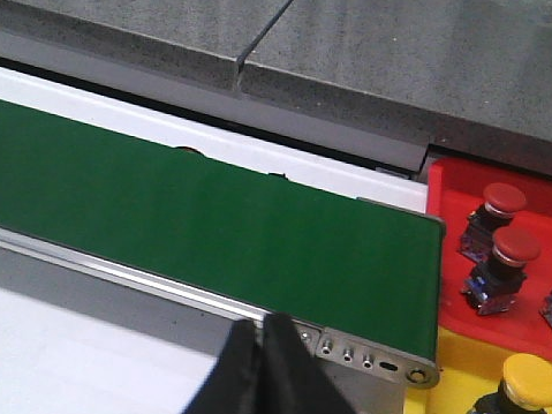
* **the spot at pixel (233, 296) z-depth:** 16 inches
* **distance from the spot at pixel (77, 228) to the spot at pixel (464, 178):** 17 inches
* **the spot at pixel (501, 266) distance from lens:** 19 inches
* **distance from camera to the spot at pixel (464, 178):** 25 inches
